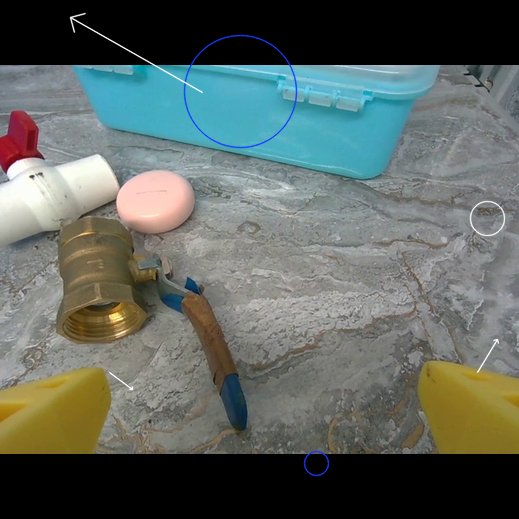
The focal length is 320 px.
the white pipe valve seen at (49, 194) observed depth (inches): 7.2
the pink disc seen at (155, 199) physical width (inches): 1.9
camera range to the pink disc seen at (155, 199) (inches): 7.7
